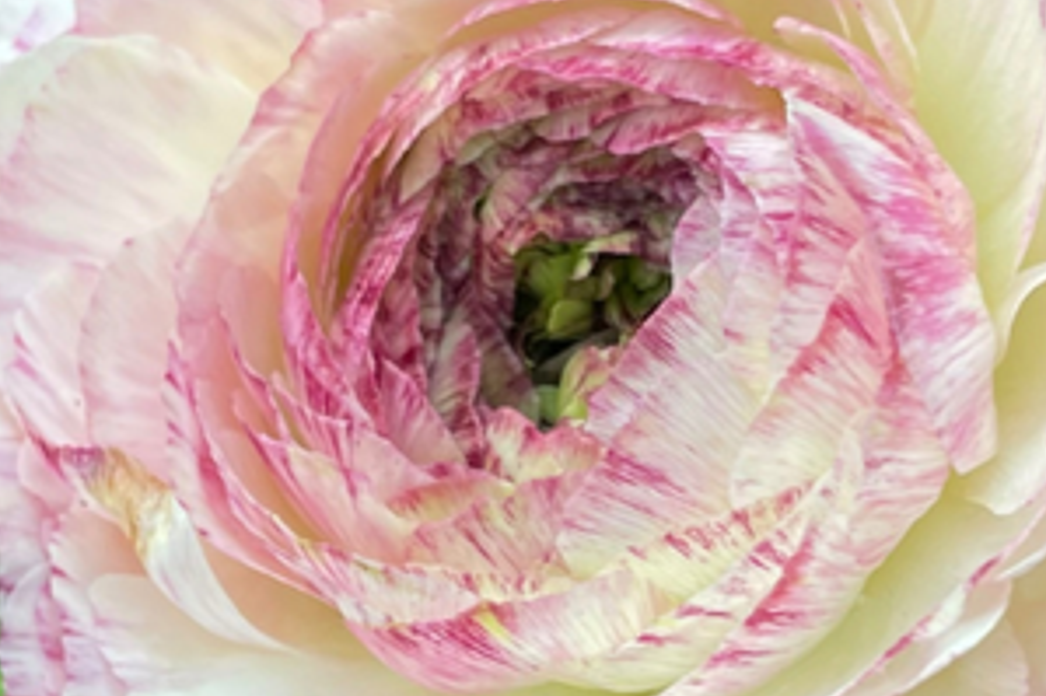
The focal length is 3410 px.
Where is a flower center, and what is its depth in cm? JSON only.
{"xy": [536, 257], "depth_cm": 18.7}
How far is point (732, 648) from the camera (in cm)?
16.4
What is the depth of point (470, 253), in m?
0.183
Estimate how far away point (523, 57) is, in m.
0.172
